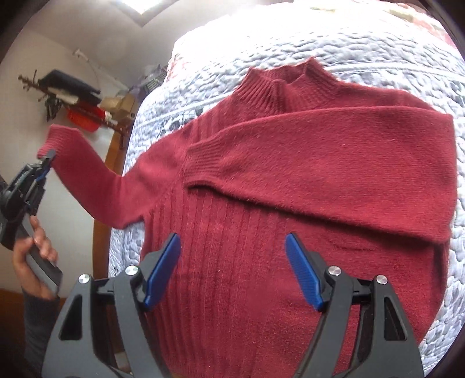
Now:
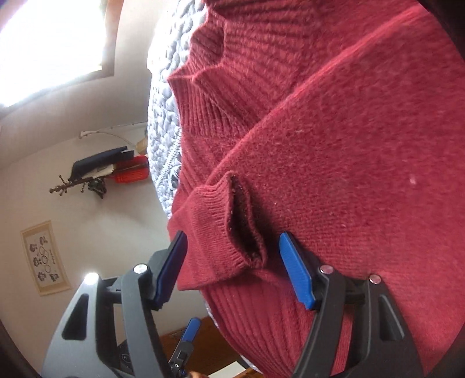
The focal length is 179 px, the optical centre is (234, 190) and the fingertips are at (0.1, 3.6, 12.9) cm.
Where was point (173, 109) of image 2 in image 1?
[226, 82]
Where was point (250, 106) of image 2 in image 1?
[290, 106]
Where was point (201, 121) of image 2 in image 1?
[253, 98]
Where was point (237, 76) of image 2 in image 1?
[292, 93]
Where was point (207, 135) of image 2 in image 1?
[252, 105]
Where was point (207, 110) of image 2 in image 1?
[262, 95]
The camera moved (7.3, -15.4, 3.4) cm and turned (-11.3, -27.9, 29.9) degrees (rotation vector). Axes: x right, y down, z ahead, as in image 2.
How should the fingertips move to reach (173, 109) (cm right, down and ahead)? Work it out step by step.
Same point in image 1: (226, 82)
Lens distortion: too large to triangulate
Depth ≈ 22.7 cm
Right of the camera ≈ -8.7 cm
Down from the camera ≈ -11.6 cm
Offset = (right, down, depth) - fingertips = (-8.7, -11.6, 22.7) - (0.1, 3.6, 12.9) = (-8.8, -15.2, 9.8) cm
Would closing now pinch that exact spot? no
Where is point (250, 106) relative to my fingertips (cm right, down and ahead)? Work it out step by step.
Same point in image 1: (290, 106)
Lens distortion: too large to triangulate
Depth ≈ 12.1 cm
Right of the camera ≈ 1.2 cm
Down from the camera ≈ -6.2 cm
Offset = (right, down, depth) - fingertips = (1.2, -6.2, 12.1) - (0.1, 3.6, 12.9) = (1.1, -9.8, -0.8) cm
Would closing now pinch that exact spot? no
